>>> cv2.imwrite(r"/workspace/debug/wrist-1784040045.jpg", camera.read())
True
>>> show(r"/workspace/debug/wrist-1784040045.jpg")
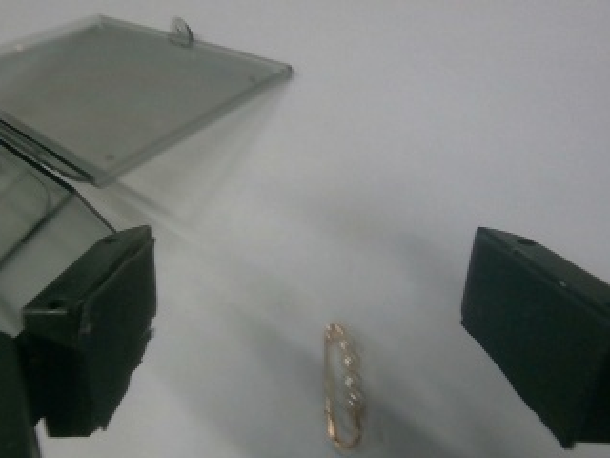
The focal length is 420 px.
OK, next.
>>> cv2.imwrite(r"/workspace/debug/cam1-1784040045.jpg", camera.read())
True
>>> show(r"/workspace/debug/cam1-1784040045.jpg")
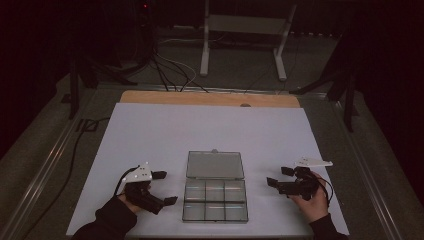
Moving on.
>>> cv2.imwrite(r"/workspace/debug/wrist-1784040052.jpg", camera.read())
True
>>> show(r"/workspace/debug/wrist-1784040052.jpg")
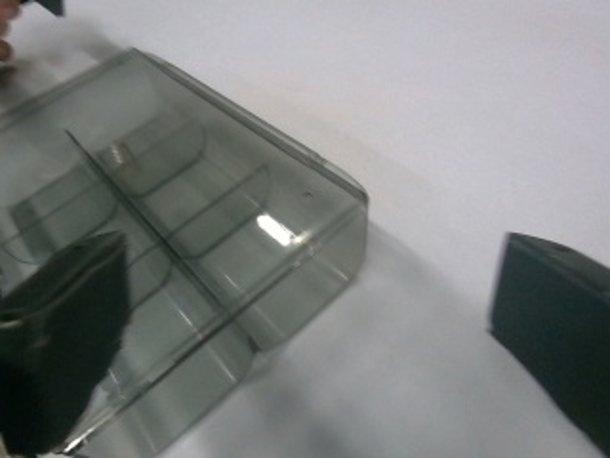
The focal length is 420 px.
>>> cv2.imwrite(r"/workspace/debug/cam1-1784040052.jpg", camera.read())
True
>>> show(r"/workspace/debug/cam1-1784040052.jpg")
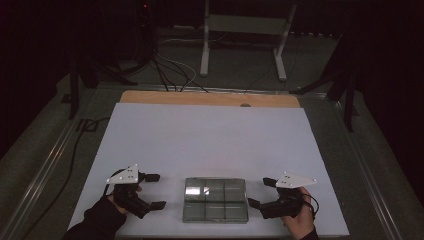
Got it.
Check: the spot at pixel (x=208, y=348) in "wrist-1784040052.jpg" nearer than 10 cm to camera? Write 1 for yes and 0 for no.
0
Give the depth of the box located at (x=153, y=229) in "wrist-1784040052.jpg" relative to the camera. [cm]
About 20.8 cm
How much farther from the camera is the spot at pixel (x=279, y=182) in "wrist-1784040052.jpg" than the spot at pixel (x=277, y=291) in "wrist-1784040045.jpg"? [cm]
4.8 cm
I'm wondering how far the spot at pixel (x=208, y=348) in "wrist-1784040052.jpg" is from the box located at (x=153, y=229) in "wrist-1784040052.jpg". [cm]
About 7.4 cm
